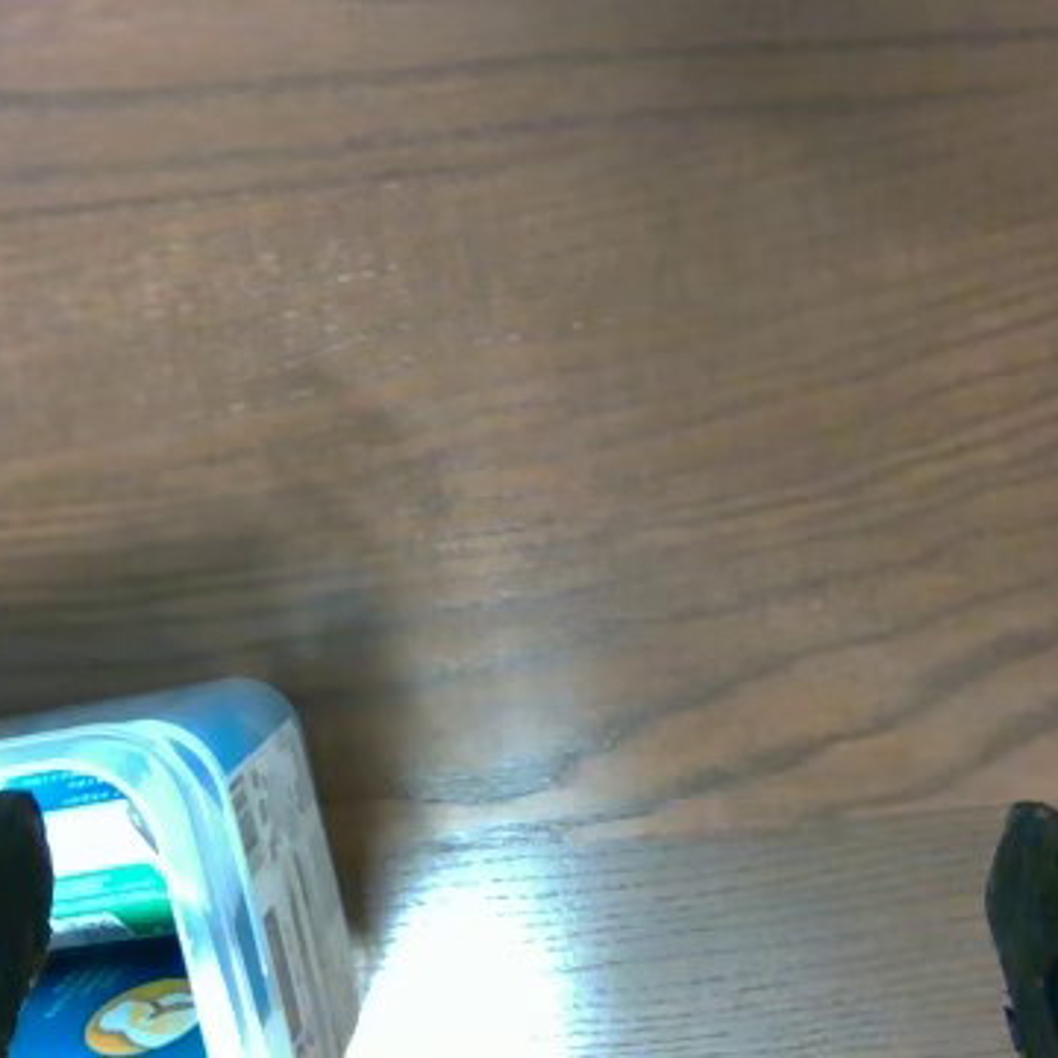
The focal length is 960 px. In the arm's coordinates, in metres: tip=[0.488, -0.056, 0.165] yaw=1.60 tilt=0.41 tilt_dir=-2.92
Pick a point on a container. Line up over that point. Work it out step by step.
Container: pixel (163, 777)
Going straight down, the gripper lands at: (571, 636)
Error right in the image ≈ -0.077 m
Error up in the image ≈ -0.017 m
Image right, in the arm's axes = (cos(yaw), sin(yaw)) = (cos(1.60), sin(1.60)) = (-0.029, 1.000)
Image up, in the arm's axes = (-sin(yaw), cos(yaw)) = (-1.000, -0.029)
Move = error right × image right + error up × image up = -0.077 × (-0.029, 1.000) + (-0.017) × (-1.000, -0.029) = (0.019, -0.077) m
Target = tip + move = (0.488, -0.056) + (0.019, -0.077) = (0.507, -0.133) m
Distance to move = √(0.019² + (-0.077)²) = 0.079 m
Lined up before moving (within 0.02 m)? 0.079 ≥ 0.02, so no
